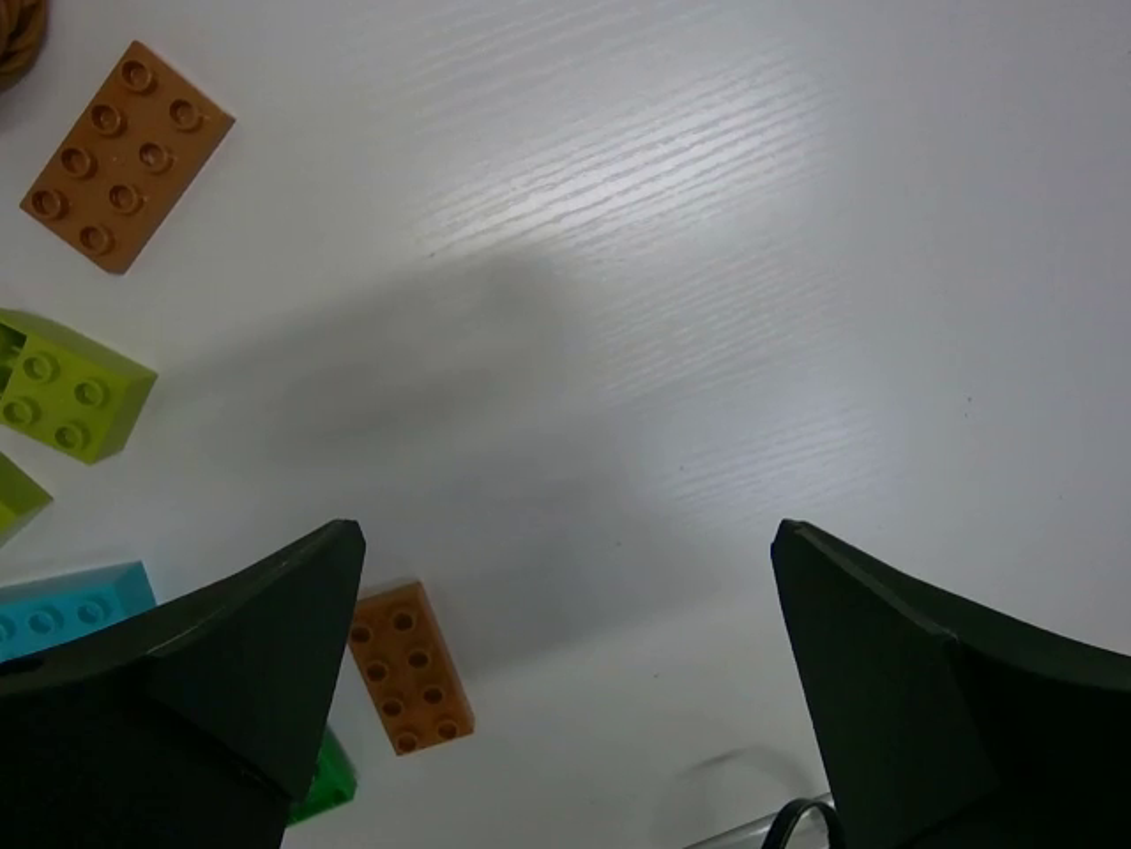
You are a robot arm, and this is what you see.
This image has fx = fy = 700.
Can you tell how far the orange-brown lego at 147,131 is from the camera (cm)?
I'd estimate 21 centimeters.
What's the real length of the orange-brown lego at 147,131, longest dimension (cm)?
Roughly 6 centimeters at its longest.
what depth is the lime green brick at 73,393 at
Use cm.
Somewhere near 21 centimeters.
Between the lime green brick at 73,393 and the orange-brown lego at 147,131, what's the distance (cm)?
Best guess: 8 centimeters.
